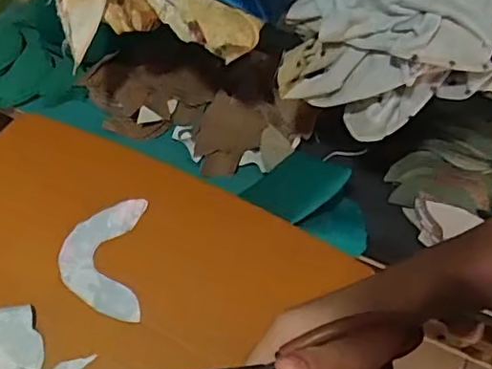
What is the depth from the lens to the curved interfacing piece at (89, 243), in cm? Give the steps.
Edges: (127, 199), (127, 323)
Actual size across the line of sight ≈ 12.9 cm
Size in pixels = 323 - 199 = 124 px
Focal length ≈ 570 px
Distance from the camera = focal length · actual size / size in pixels = 570 · 12.9 / 124 = 59.3 cm
